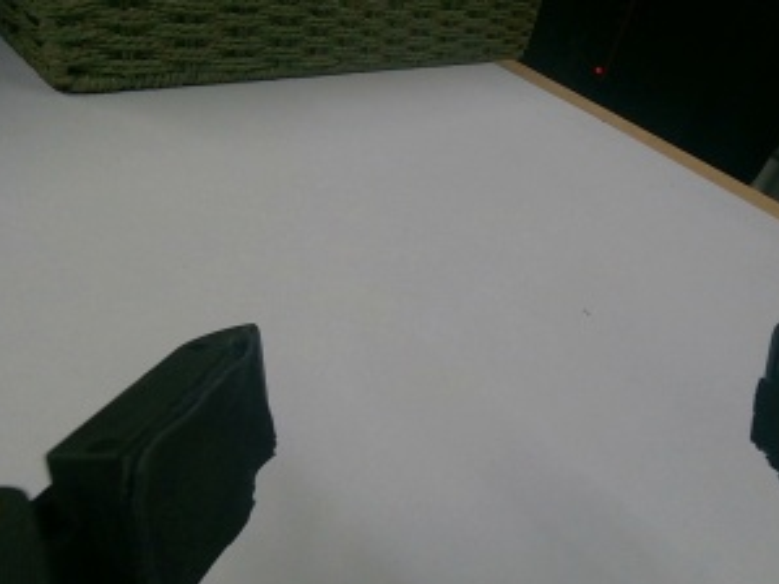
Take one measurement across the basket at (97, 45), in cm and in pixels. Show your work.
Actual size: about 36.3 cm
Edge pixels: (14, 46), (522, 46)
Size in the image = 522 - 14 = 508 px
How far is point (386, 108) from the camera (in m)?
0.360
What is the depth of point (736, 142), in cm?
156.3
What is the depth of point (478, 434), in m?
0.186
